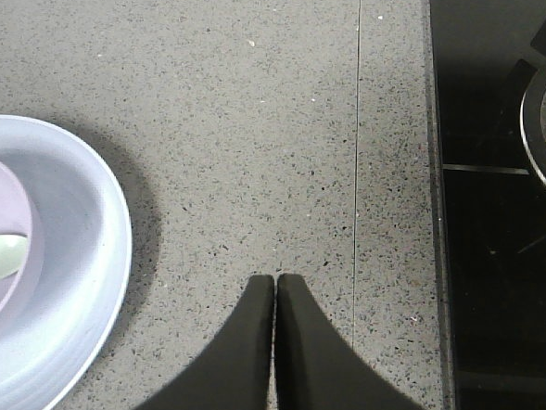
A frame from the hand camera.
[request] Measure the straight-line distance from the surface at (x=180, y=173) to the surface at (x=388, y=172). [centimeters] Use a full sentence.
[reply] A straight line from the surface at (x=180, y=173) to the surface at (x=388, y=172) would be 15.3 centimeters long.
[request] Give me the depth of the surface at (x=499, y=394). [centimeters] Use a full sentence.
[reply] The surface at (x=499, y=394) appears at a camera distance of 26.6 centimeters.
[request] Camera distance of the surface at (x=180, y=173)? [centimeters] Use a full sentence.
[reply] Along the camera's viewing axis, the surface at (x=180, y=173) is 33.9 centimeters out.
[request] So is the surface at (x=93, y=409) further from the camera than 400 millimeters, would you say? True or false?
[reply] False
